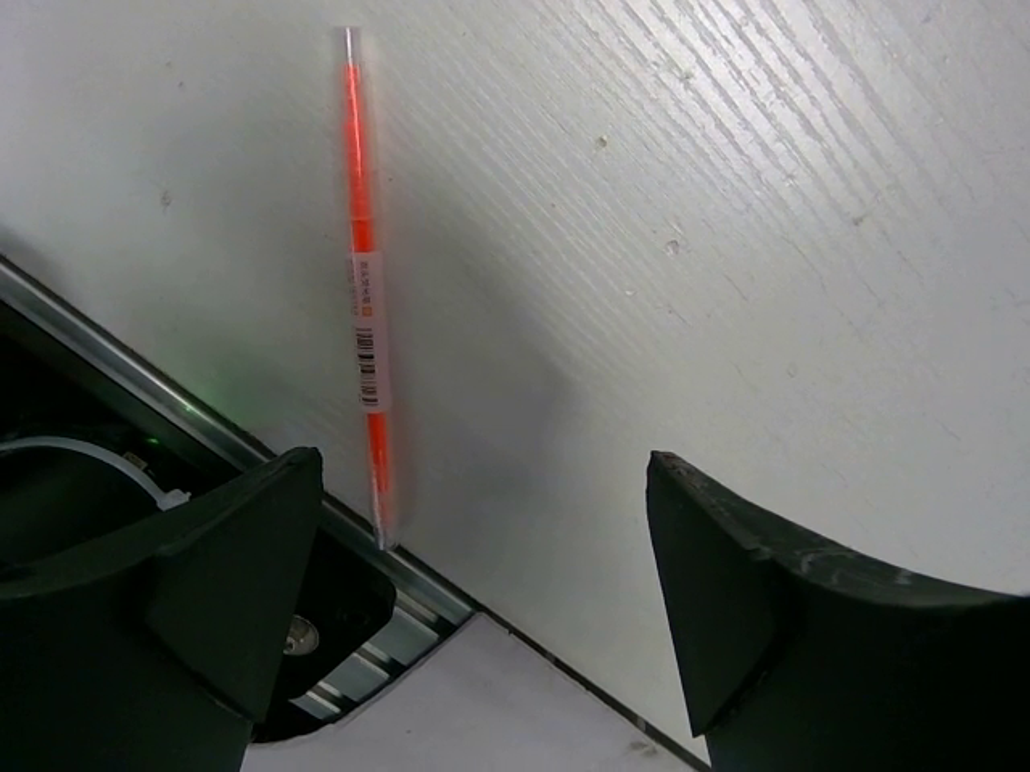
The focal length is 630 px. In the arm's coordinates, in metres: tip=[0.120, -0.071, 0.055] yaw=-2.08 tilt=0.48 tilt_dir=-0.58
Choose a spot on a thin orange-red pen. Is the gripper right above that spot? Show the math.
Thin orange-red pen: at (366, 261)
Going straight down, the gripper lands at: (481, 385)
Gap right in the image ≈ -0.031 m
Gap up in the image ≈ 0.038 m
Image right, in the arm's axes = (cos(yaw), sin(yaw)) = (cos(-2.08), sin(-2.08)) = (-0.487, -0.873)
Image up, in the arm's axes = (-sin(yaw), cos(yaw)) = (0.873, -0.487)
Move = gap right × image right + gap up × image up = -0.031 × (-0.487, -0.873) + 0.038 × (0.873, -0.487) = (0.048, 0.009) m
Goal = tip + move = (0.120, -0.071) + (0.048, 0.009) = (0.168, -0.062) m
Distance to move = √(0.048² + 0.009²) = 0.049 m
Lined up (within 0.02 m)? 0.049 ≥ 0.02, so no
